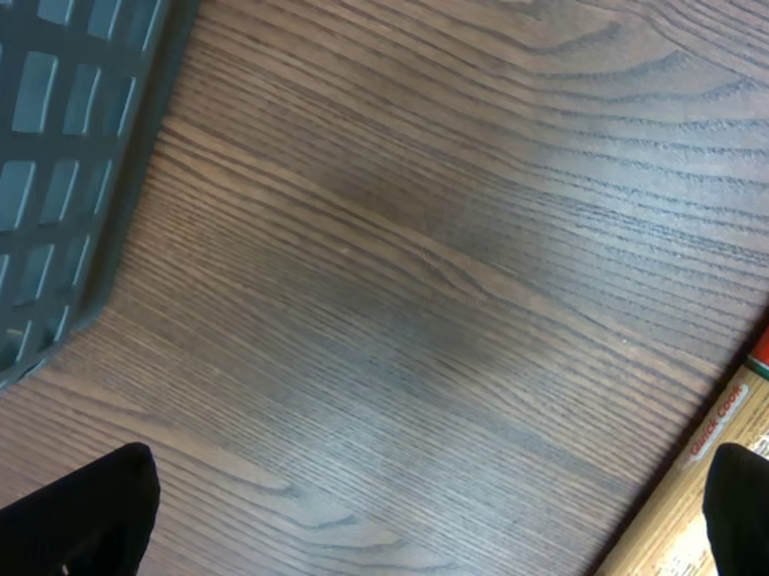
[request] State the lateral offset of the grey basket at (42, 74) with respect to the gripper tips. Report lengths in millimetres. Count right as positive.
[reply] -121
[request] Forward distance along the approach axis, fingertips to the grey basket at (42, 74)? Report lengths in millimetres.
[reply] 107
